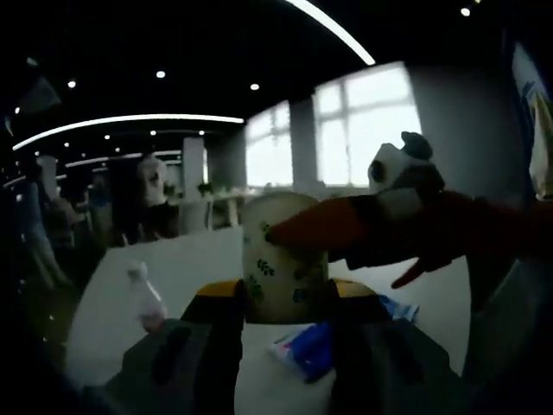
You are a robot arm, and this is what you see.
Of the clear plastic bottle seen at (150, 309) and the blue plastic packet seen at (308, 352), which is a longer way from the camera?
the blue plastic packet

